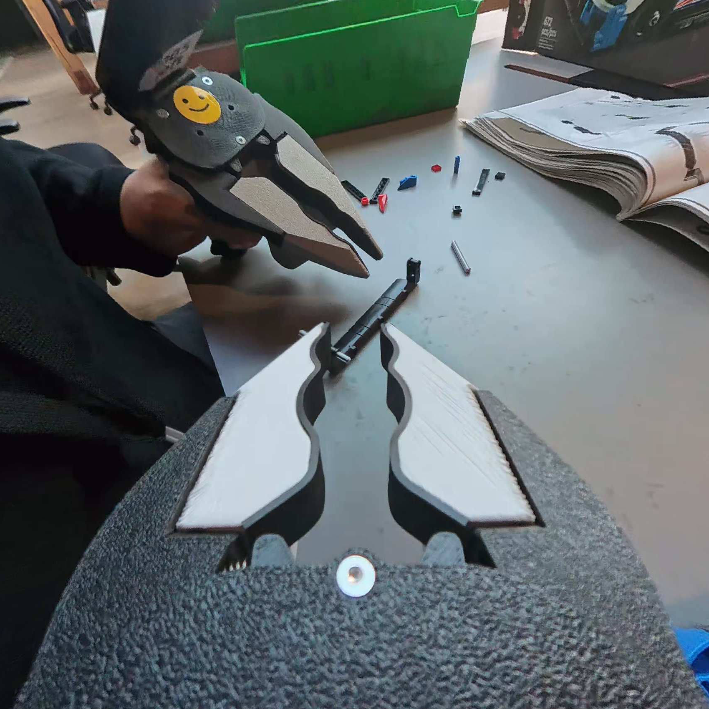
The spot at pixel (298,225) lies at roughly 0.218 m from the camera.
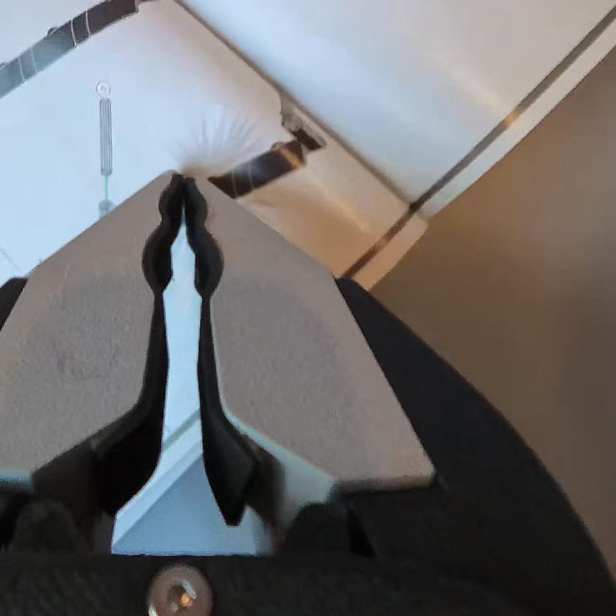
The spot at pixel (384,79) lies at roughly 0.143 m from the camera.
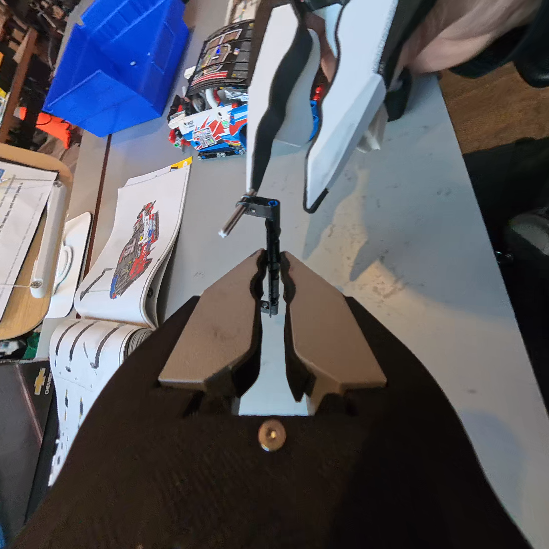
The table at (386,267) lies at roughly 0.184 m from the camera.
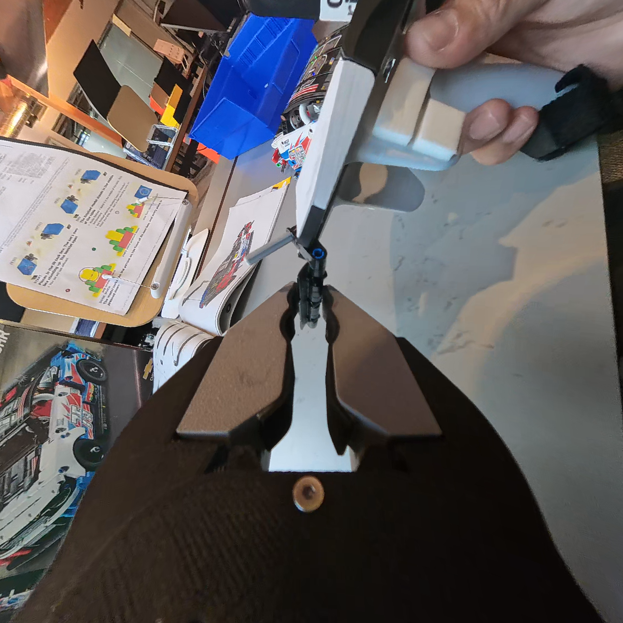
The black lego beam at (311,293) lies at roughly 0.131 m from the camera.
